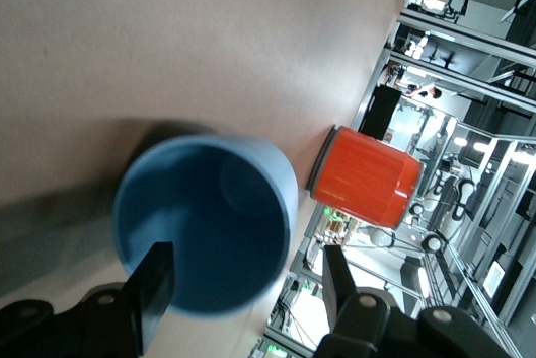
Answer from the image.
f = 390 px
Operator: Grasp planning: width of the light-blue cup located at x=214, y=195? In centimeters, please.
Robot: 7.3 cm
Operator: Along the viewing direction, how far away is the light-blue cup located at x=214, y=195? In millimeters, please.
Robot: 224 mm
